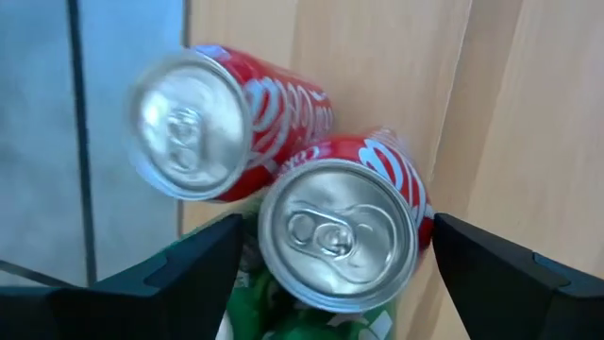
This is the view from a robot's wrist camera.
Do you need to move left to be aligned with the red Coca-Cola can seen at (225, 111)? Yep.
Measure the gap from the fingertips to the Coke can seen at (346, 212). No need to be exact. 1 centimeter.
